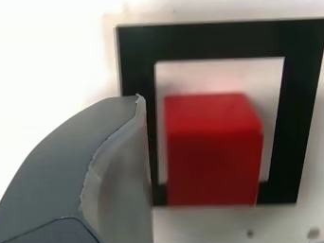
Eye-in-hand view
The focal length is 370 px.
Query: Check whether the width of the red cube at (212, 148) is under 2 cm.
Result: No
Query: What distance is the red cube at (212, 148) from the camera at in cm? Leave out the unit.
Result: 15.7
